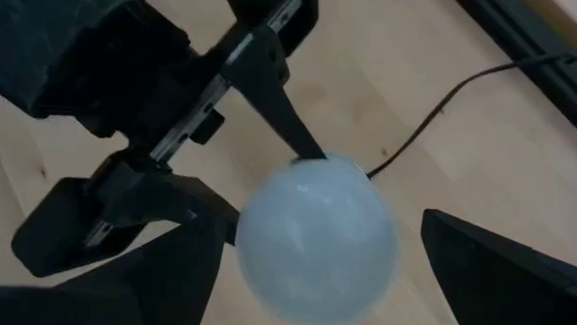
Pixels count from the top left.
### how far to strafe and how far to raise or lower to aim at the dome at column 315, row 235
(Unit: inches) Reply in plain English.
The offset is 0.1 inches left and 0.4 inches down.

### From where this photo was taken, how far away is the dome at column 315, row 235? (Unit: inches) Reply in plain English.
4.6 inches or so.

